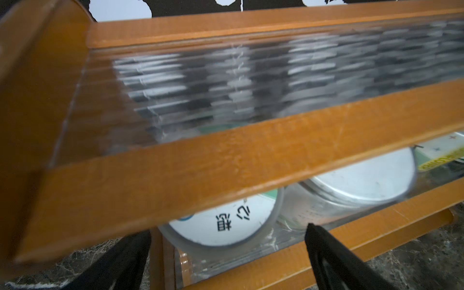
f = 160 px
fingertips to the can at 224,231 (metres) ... 0.014
